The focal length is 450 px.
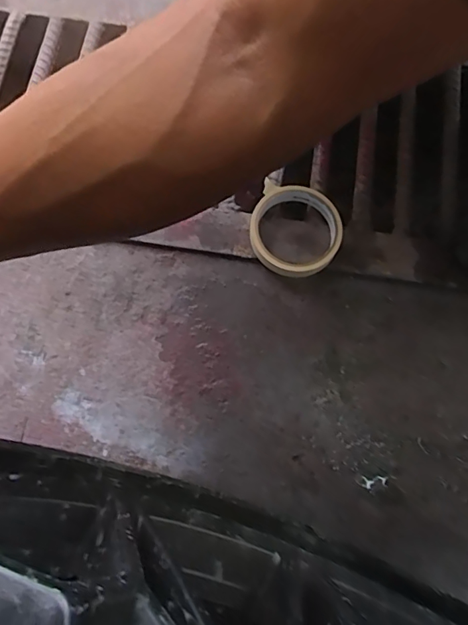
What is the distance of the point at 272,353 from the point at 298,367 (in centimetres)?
2.9

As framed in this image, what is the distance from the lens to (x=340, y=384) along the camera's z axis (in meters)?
0.432

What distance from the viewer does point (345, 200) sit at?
0.486 meters

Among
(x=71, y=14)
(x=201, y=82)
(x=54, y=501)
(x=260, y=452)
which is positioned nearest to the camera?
(x=201, y=82)

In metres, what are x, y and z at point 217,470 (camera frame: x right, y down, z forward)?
(-0.015, 0.146, 0.418)

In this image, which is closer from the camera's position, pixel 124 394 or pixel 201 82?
pixel 201 82

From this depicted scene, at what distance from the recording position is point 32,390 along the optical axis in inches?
17.48

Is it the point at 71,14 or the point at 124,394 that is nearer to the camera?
the point at 124,394

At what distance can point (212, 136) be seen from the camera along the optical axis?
177mm

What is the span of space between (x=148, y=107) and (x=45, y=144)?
47 millimetres

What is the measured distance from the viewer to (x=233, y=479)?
16.31 inches

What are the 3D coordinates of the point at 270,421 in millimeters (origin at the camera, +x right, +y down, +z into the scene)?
(34, 104, 432)

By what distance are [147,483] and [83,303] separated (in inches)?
8.03

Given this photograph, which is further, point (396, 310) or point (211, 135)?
point (396, 310)

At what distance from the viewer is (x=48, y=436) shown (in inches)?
17.03

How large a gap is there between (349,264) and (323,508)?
23.2 centimetres

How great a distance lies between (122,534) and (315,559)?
16.5 centimetres

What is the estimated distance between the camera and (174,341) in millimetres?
445

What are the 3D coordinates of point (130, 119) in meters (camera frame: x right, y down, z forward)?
(-0.041, -0.077, 0.179)

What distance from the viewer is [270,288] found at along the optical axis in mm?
456

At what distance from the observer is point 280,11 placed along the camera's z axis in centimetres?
15.7

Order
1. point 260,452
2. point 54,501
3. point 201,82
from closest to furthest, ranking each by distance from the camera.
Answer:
1. point 201,82
2. point 54,501
3. point 260,452

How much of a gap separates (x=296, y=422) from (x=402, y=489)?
0.114 meters
